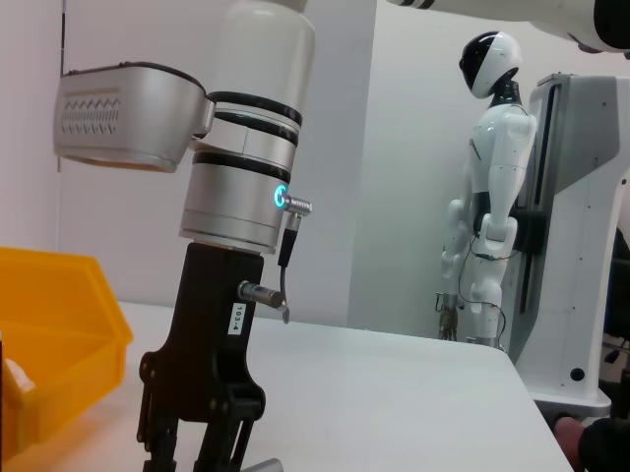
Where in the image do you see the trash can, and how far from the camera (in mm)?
(54,335), 472 mm

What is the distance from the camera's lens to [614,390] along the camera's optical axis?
215.2 centimetres

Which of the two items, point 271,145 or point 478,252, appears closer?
point 271,145

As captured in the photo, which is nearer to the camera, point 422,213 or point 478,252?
point 478,252

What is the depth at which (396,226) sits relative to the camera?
8.339 ft

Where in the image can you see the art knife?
(261, 464)

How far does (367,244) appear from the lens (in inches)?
100.81

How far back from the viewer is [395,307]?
2584mm

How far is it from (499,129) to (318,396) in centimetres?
147.7

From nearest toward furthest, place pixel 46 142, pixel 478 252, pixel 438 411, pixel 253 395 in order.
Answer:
pixel 253 395, pixel 438 411, pixel 46 142, pixel 478 252

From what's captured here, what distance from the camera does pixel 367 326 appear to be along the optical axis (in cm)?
260.3

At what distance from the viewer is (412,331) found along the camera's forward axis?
8.494ft

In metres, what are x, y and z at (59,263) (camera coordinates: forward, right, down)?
(0.466, -0.192, 0.019)

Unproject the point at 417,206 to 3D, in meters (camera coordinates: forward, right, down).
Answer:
(2.525, 0.462, -0.132)

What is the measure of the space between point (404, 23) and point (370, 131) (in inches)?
17.73

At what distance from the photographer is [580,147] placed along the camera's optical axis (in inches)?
72.65

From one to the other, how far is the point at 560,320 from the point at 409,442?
1.615 meters

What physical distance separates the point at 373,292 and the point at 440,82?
0.920m

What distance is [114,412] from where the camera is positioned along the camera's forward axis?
0.480 metres
